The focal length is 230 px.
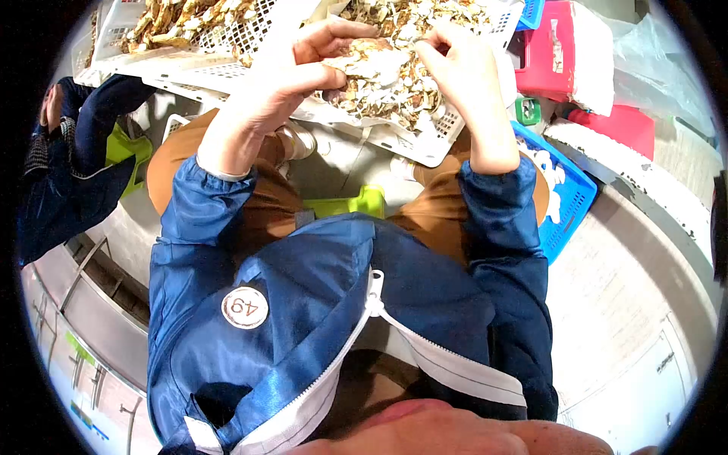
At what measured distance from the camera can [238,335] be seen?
0.365ft

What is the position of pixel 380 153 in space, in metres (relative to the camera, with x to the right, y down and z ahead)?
(0.011, -0.250, 0.752)

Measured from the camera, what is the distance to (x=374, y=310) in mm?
125

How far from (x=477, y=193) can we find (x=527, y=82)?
0.701 metres

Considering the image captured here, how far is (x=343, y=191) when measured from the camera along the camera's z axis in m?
0.824

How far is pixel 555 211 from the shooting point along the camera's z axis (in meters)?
0.693

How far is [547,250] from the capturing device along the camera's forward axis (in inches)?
31.76

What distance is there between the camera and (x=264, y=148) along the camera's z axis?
0.426m

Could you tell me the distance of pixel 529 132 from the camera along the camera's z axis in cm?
47.0

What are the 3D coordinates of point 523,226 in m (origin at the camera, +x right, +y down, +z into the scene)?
(0.176, -0.002, 0.241)

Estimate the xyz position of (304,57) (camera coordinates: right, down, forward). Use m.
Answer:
(-0.066, -0.155, 0.162)

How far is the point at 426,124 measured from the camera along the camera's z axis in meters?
0.471

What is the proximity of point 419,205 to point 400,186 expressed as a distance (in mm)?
403

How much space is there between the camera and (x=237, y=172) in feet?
0.688

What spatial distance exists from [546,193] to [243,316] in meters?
0.441
